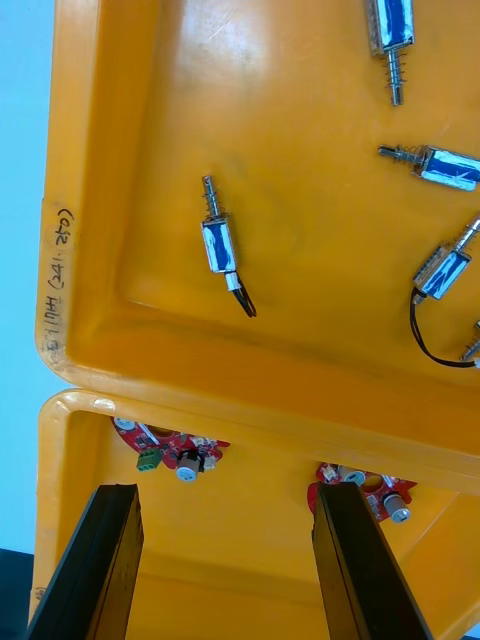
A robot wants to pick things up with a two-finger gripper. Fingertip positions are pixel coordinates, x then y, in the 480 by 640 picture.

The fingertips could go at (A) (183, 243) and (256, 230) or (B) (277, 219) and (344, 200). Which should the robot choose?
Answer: A

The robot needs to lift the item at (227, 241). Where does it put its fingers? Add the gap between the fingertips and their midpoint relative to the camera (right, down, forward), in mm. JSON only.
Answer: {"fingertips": [[191, 256], [253, 239]], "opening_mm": 38, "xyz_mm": [-5, -36, 229]}

